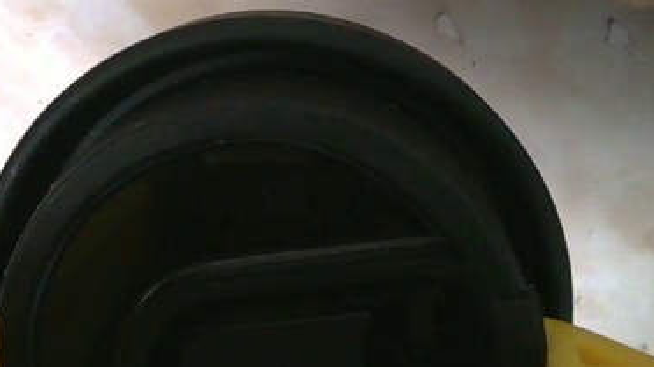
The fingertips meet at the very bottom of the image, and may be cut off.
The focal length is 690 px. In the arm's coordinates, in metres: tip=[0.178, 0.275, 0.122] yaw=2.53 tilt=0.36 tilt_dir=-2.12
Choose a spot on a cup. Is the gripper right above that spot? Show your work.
Cup: at (262, 202)
Where the gripper would land: (267, 364)
Offset right in the image ≈ 0.000 m
Offset up in the image ≈ 0.023 m
Image right, in the arm's axes = (cos(yaw), sin(yaw)) = (cos(2.53), sin(2.53)) = (-0.819, 0.574)
Image up, in the arm's axes = (-sin(yaw), cos(yaw)) = (-0.574, -0.819)
Move = offset right × image right + offset up × image up = 0.000 × (-0.819, 0.574) + 0.023 × (-0.574, -0.819) = (-0.013, -0.019) m
Goal = tip + move = (0.178, 0.275) + (-0.013, -0.019) = (0.165, 0.256) m
Length of the move = √((-0.013)² + (-0.019)²) = 0.023 m
Lined up (within 0.02 m)? 0.023 ≥ 0.02, so no
